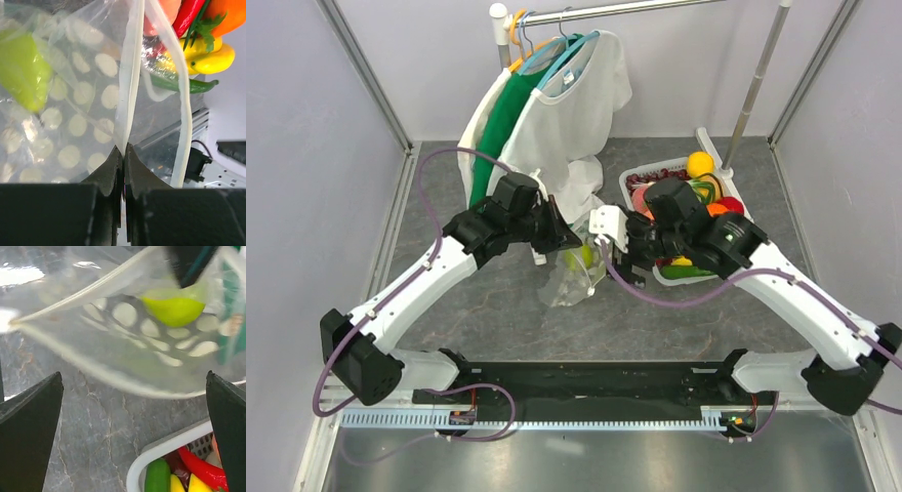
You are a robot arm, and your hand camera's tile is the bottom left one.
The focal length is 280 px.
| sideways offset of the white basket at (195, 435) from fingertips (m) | right by 0.071 |
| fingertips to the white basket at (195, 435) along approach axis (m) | 0.046 |
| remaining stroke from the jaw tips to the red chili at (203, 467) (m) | 0.016 |
